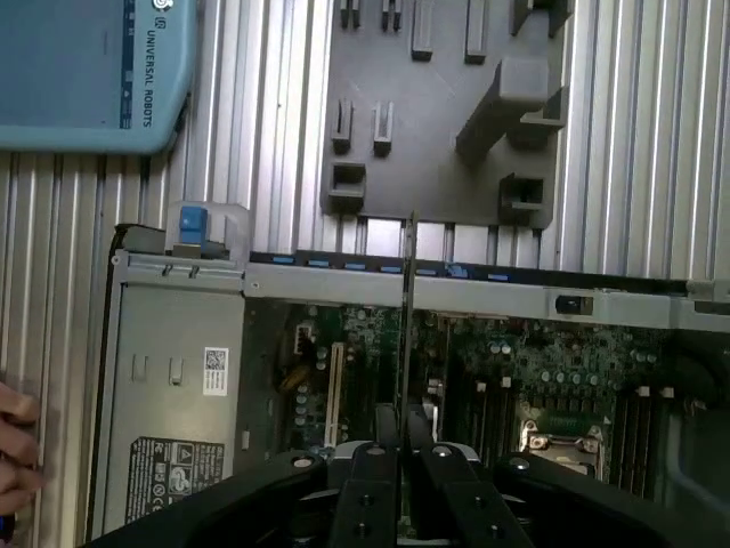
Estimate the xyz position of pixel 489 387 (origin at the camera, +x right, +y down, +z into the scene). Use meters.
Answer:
(0.106, 0.092, 0.379)

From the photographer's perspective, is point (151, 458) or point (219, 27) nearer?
point (151, 458)

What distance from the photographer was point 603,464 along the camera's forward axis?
38.1 cm

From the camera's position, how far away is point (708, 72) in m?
0.405

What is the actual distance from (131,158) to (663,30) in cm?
49.7

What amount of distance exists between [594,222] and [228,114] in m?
0.344

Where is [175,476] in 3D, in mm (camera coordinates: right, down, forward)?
(-100, 105, 236)

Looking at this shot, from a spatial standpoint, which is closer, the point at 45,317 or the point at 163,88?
the point at 163,88

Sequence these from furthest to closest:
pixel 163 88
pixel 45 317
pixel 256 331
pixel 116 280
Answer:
pixel 45 317 > pixel 163 88 > pixel 256 331 > pixel 116 280

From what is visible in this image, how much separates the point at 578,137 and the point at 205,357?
1.199 feet

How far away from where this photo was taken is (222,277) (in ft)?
0.766

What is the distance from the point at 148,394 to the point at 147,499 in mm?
56

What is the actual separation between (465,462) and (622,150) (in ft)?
1.309

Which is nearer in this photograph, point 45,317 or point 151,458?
point 151,458

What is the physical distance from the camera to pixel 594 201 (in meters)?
0.403

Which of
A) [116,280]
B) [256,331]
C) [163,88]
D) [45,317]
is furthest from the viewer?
[45,317]

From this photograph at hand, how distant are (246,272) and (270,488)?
15.6 cm

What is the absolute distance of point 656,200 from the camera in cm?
40.3

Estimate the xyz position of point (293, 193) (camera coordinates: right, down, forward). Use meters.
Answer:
(-0.063, -0.077, 0.403)

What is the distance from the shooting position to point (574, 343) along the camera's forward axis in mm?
382

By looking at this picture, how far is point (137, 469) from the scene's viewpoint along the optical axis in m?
0.235

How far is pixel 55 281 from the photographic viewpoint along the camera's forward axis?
1.315 ft

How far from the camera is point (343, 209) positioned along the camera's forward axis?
0.397 meters
